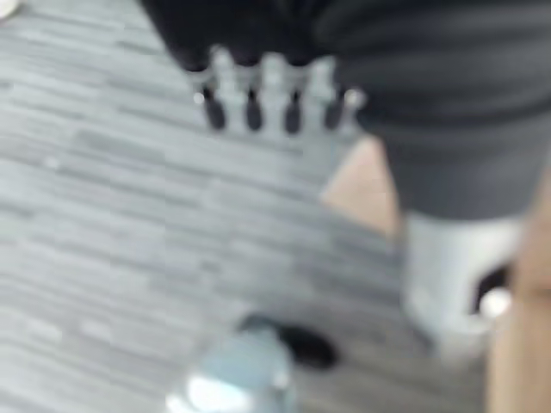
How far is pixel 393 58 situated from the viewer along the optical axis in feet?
0.272

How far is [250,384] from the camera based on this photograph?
28.4 centimetres

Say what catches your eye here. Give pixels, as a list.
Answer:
- striped carpet [104,223]

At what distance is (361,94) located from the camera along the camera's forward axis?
4.10 inches

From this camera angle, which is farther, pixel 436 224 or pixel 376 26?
pixel 436 224

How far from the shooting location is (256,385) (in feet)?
0.931

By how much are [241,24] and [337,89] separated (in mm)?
41

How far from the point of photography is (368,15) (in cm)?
7.9

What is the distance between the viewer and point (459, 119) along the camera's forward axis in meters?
0.088

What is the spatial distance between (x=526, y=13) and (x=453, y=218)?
72 mm

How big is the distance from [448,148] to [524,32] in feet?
0.117

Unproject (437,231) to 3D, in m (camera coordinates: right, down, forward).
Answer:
(0.071, 0.004, 0.123)

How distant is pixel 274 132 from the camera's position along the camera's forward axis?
635 mm

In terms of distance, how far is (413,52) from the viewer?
0.257 feet

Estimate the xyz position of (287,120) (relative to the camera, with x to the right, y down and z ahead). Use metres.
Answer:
(0.003, -0.053, 0.139)

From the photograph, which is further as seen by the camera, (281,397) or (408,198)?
(281,397)

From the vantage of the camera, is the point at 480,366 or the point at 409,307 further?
the point at 480,366

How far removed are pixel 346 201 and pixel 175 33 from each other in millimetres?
453
